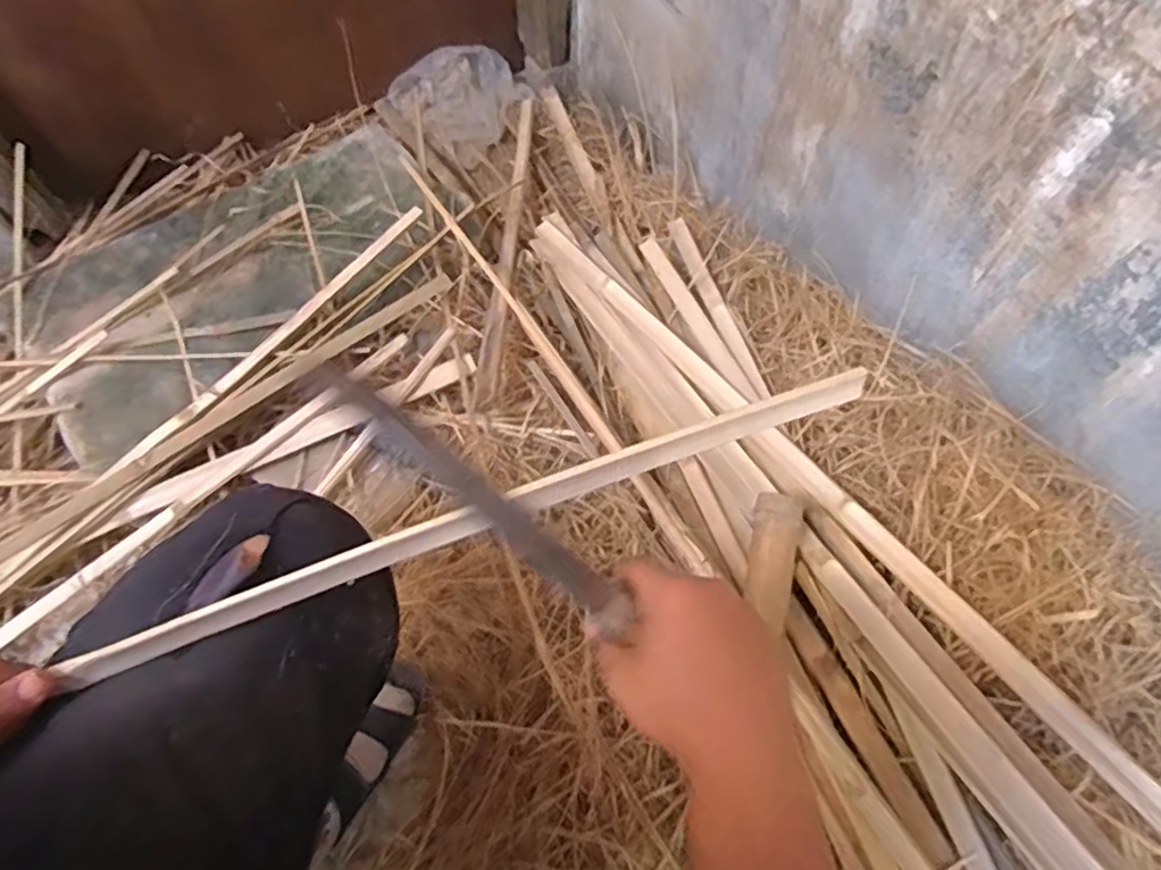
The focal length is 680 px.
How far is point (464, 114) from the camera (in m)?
1.167
